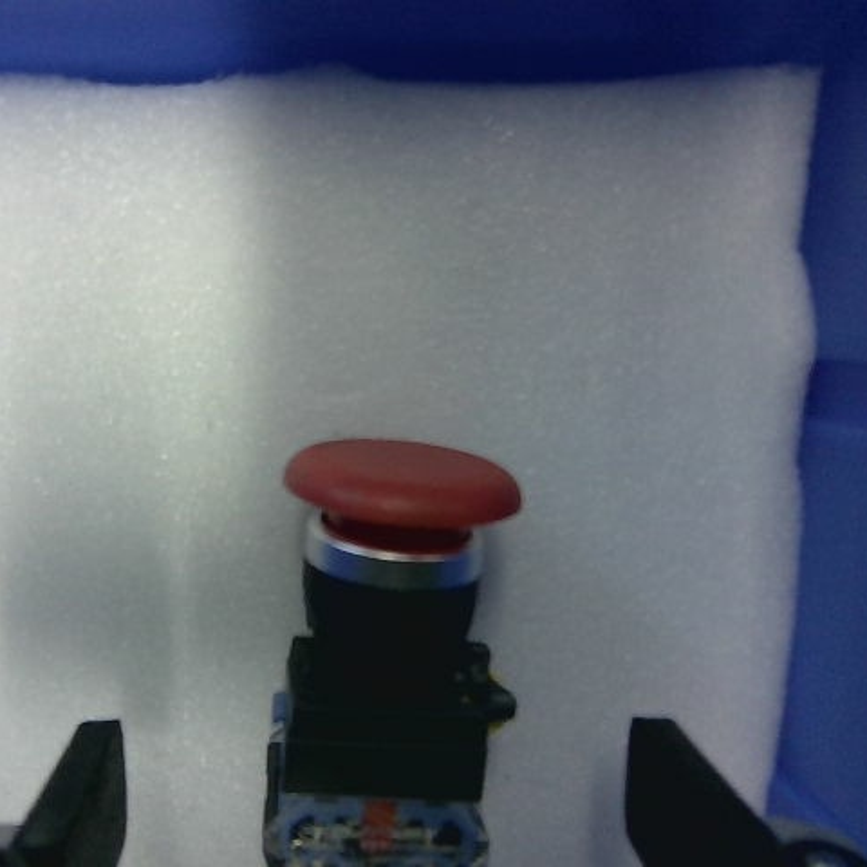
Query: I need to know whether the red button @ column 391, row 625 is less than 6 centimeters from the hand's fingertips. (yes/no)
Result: yes
